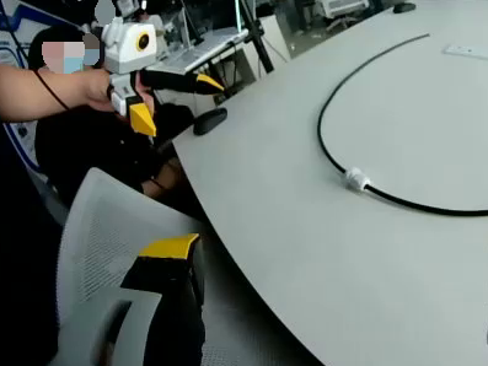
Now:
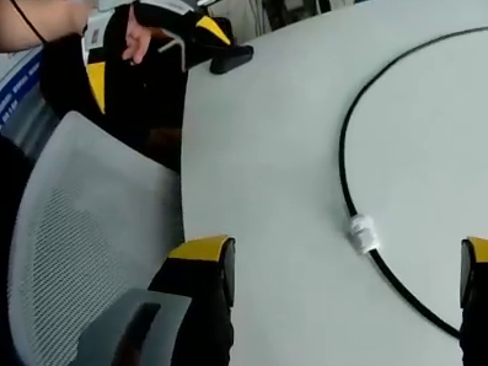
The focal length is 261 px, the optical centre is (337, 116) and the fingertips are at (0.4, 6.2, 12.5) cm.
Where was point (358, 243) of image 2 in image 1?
[355, 185]
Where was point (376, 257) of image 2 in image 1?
[371, 188]
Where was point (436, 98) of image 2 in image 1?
[376, 98]
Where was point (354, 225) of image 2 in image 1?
[348, 177]
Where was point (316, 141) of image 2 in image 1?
[301, 146]
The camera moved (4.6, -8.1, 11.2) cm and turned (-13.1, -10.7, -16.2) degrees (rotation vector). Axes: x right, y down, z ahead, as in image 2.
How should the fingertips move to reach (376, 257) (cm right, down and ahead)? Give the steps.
Same point in image 1: (371, 188)
Lens distortion: too large to triangulate
Depth by eye: about 18.6 cm
Right of the camera: about 3.1 cm
Down from the camera: about 11.3 cm
From the fingertips = (right, down, depth) - fingertips = (3.1, 11.3, 18.6) - (0.4, 6.2, 12.5) = (2.7, 5.1, 6.1) cm
Between the fingers? no
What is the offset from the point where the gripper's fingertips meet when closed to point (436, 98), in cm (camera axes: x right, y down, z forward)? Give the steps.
Same point in image 1: (376, 98)
Lens distortion: small
With the camera's turn undone = (376, 98) rotated by (13.1, 10.7, 16.2) degrees = (443, 54)
Shift in y = 54 - 98 = -44 px
Pixels from centre = 54 - 116 = -62 px
Depth = (focal length * move down - pixels from centre * move ahead) / shift = (261 * (-8.1) - (-62) * 11.2) / (-44) = (-2114.1 - (-694.4)) / (-44) = -1419.7 / (-44) = 32.3 cm
Right of the camera: about 13.0 cm
Down from the camera: about -2.3 cm
From the fingertips = (right, down, depth) - fingertips = (13.0, -2.3, 32.3) - (0.4, 6.2, 12.5) = (12.6, -8.5, 19.8) cm
Between the fingers? no
